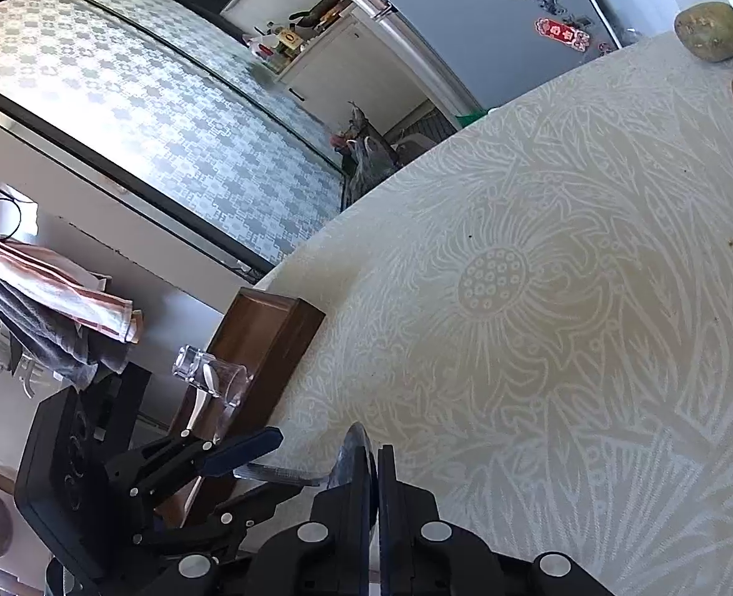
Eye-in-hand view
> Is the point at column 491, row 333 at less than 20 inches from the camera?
Yes
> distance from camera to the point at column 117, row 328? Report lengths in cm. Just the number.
66.8
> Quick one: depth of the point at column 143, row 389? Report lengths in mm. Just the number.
990
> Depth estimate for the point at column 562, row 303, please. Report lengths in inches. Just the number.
6.6
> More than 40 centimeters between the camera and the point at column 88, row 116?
Yes
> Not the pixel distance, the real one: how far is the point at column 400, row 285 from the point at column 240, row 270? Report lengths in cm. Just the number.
84.9
